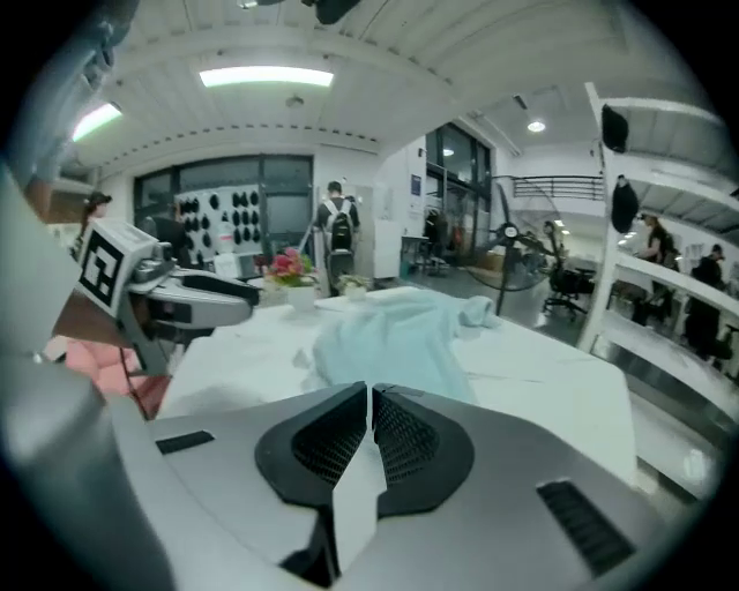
1. So which is further, the spot at (217, 246) or the spot at (310, 165)? Reply in plain English.
Looks like the spot at (310, 165).
2. In three-dimensional space, how far apart are the spot at (310, 165) and the spot at (217, 246)? Reply in plain English.
approx 7.1 feet
3. Find the distance between the spot at (233, 320) and the camera. Reply in plain English.
Depth: 0.5 feet.
4. What's the distance between the spot at (315, 263) and the spot at (298, 158)? Reply in plain English.
Looks like 6.7 feet.
5. What distance is the spot at (315, 263) from the camera at? Reply in plain English.
Approximately 10.5 feet.
6. Between the spot at (419, 223) and the spot at (298, 158), which is further from where the shot was taken? Reply in plain English.
The spot at (419, 223) is the farther one.
